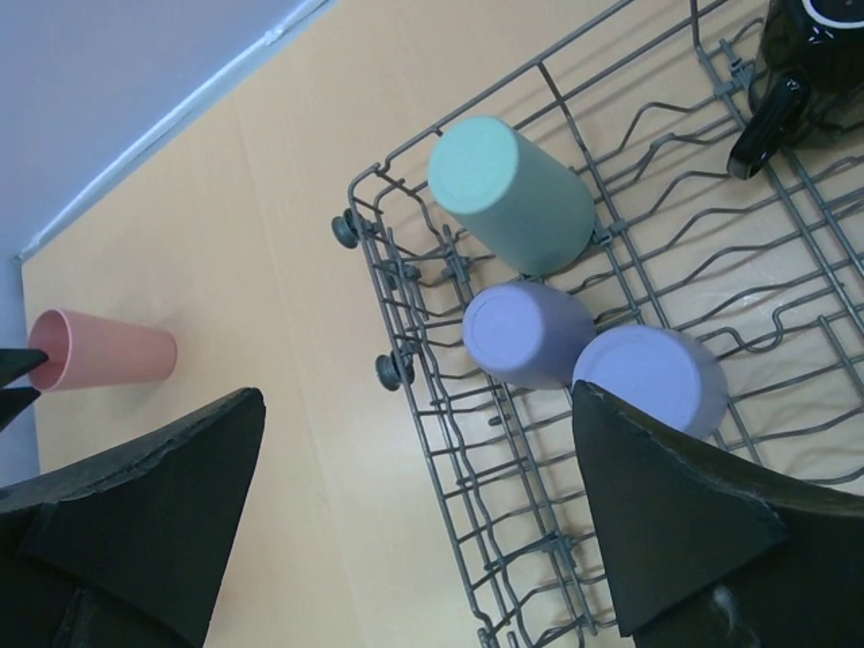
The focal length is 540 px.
[request] Please find the distance between the lavender cup located at (527, 331) and the gripper's fingertips.
[reply] around 17.1 centimetres
[request] Please find the distance between the sage-green cup located at (508, 192) and the gripper's fingertips.
[reply] around 18.6 centimetres
[request] Please find the distance between the dark mug located at (805, 93) and the gripper's fingertips.
[reply] around 27.9 centimetres
[request] Please find the distance between the rack located at (748, 266) and the gripper's fingertips.
[reply] around 30.9 centimetres
